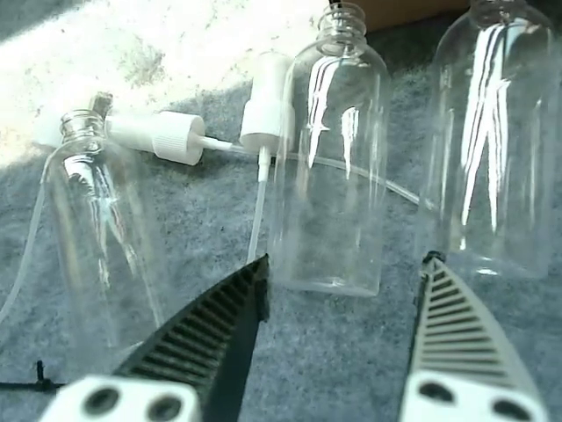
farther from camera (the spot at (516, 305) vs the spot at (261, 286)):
The spot at (516, 305).
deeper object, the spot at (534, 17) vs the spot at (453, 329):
The spot at (534, 17).
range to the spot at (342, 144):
17 centimeters.
